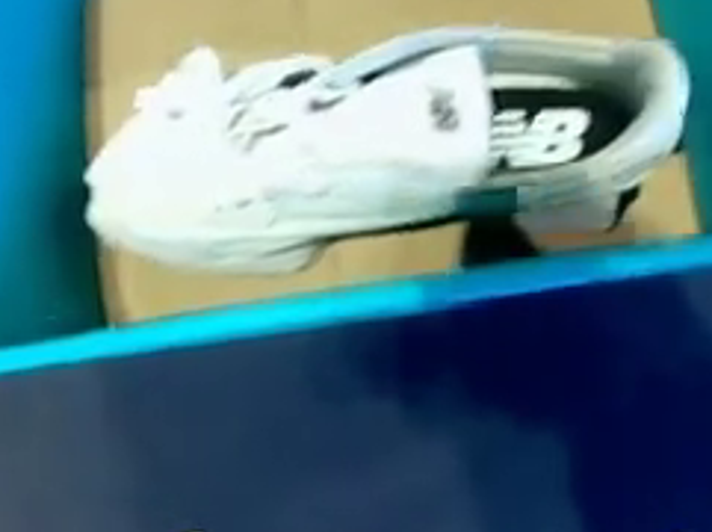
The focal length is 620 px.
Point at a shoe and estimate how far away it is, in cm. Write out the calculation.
Location: (252, 169)
Edges: (380, 46), (394, 229)
Apparent size = sqrt((394 - 380)^2 + (229 - 46)^2) = 184 px
Physical size ≈ 7.7 cm
Distance from the camera = focal length * physical size / apparent size = 620 * 7.7 / 184 = 25.9 cm
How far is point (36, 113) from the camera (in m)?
0.275
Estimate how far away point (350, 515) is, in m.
0.352
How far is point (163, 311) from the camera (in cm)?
33.6
